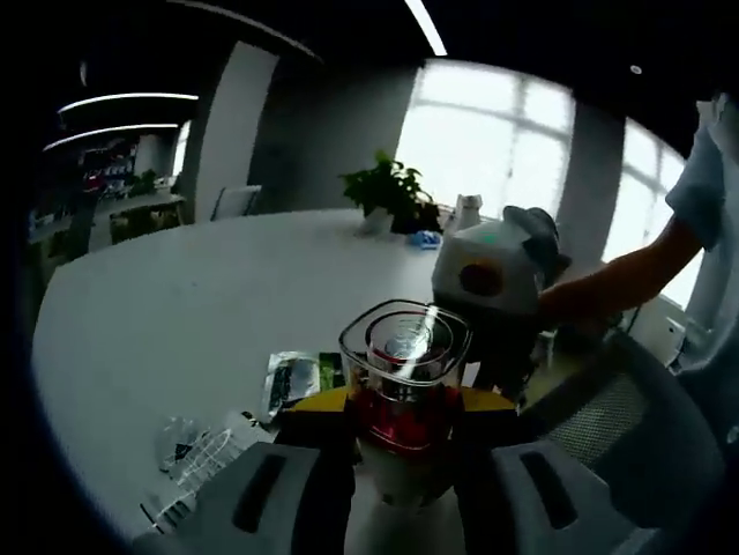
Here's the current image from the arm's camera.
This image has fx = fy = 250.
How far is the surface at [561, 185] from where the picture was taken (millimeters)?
It's roughly 1836 millimeters from the lens.
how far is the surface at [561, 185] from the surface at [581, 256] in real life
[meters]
~0.736 meters
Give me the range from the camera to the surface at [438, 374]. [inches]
That's 3.2 inches.
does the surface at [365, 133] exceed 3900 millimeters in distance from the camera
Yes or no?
no
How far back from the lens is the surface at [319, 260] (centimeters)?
Estimated at 62.5 centimeters.
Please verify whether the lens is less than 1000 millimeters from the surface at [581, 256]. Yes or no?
no
